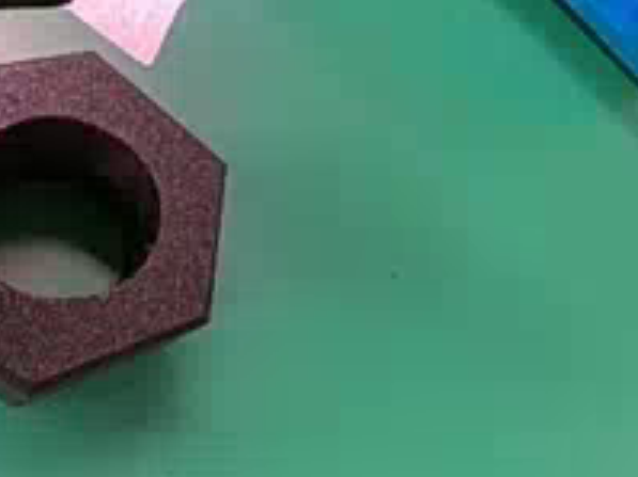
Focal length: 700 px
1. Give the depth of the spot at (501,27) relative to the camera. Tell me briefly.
36.5 cm from the camera.
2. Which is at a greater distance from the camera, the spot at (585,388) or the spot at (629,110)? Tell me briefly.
Probably the spot at (629,110).
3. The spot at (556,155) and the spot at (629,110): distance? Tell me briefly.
About 7.7 cm.
